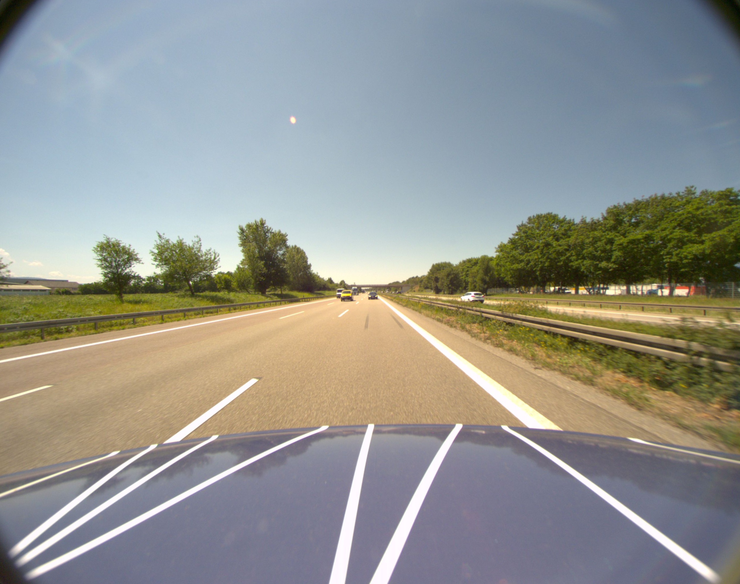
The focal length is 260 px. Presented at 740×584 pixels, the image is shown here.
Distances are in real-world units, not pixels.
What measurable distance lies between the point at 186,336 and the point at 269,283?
4155 cm

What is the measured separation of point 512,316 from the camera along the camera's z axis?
780 centimetres

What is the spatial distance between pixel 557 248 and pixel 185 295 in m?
57.0

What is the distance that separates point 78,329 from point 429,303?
20.4 m

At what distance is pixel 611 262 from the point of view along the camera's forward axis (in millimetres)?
38714

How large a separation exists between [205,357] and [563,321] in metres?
9.35

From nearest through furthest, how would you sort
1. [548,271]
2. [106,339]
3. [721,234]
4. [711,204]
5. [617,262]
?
[106,339]
[721,234]
[711,204]
[617,262]
[548,271]

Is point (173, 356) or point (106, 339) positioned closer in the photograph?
point (173, 356)

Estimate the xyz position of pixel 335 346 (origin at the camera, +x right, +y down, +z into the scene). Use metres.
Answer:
(-1.12, 1.59, 8.02)

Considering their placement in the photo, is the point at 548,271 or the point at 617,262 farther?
the point at 548,271

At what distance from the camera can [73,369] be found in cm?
641

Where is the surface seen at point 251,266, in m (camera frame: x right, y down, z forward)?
(-20.69, -4.94, 44.62)

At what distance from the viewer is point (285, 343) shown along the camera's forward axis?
8832 mm

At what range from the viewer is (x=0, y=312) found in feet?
39.1

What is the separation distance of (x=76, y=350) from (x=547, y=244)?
2328 inches

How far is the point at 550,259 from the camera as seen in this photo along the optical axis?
4850 centimetres

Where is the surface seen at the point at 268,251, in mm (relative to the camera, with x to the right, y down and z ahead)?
(-20472, -8690, 51523)

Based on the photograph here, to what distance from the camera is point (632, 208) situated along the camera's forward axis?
38.8 metres

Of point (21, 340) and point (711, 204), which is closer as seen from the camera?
point (21, 340)

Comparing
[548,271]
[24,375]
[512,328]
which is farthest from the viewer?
[548,271]

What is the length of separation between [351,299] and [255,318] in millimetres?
26598

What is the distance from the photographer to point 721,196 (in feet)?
98.1

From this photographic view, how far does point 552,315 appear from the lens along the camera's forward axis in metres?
7.19
